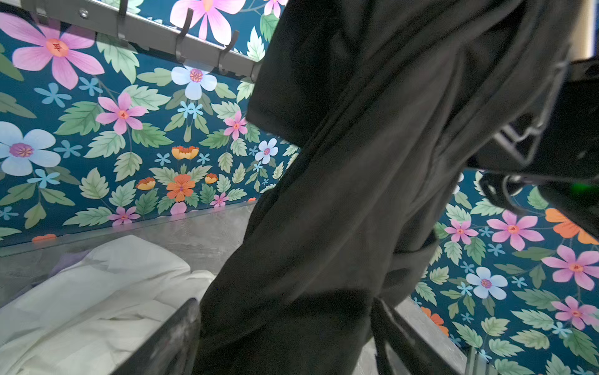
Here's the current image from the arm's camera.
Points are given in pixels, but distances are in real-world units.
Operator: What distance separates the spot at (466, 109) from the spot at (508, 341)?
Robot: 85.3 cm
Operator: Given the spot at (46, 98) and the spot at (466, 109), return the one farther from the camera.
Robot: the spot at (46, 98)
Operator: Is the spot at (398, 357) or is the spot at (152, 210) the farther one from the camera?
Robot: the spot at (152, 210)
